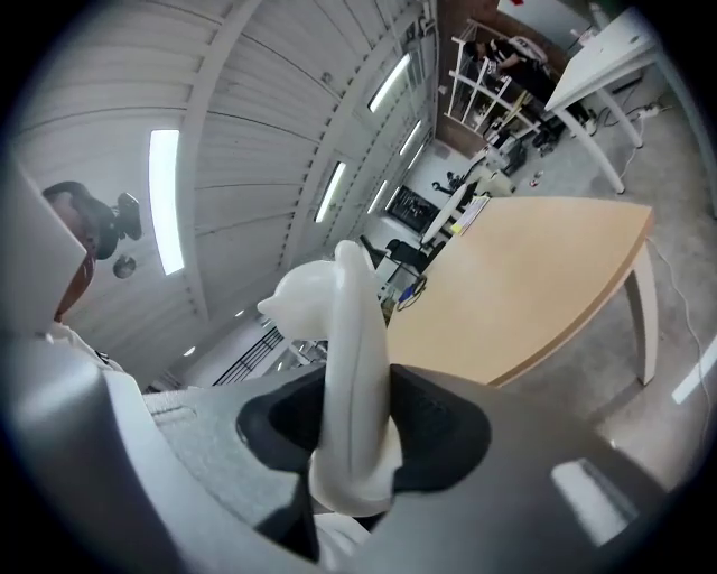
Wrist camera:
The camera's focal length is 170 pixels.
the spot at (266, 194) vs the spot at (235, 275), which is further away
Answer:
The spot at (235, 275) is the more distant one.
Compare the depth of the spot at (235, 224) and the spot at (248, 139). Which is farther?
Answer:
The spot at (235, 224) is more distant.
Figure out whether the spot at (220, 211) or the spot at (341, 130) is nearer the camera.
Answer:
Pretty sure it's the spot at (220, 211).
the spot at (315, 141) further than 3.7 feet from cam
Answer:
Yes
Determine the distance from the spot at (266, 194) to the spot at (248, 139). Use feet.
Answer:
Roughly 2.3 feet.
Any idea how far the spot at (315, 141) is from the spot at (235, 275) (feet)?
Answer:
That's roughly 6.7 feet.
